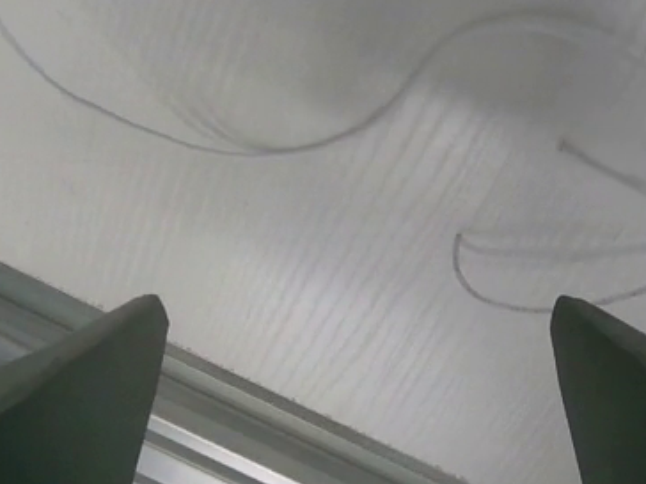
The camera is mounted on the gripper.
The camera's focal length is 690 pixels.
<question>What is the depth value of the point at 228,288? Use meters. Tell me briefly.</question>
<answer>The range from the camera to the point at 228,288 is 0.255 m.</answer>
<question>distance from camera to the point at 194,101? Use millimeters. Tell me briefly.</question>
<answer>The point at 194,101 sits 221 mm from the camera.</answer>
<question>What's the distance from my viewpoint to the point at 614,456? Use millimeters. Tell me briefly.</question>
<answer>Along the camera's viewing axis, the point at 614,456 is 114 mm out.</answer>
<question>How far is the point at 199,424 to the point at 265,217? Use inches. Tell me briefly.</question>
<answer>distance from the point at 199,424 to the point at 265,217 is roughly 4.2 in</answer>
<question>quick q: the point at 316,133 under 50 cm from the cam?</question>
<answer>Yes</answer>
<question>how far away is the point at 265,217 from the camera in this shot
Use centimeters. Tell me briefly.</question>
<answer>From the lens, the point at 265,217 is about 23.7 cm away.</answer>
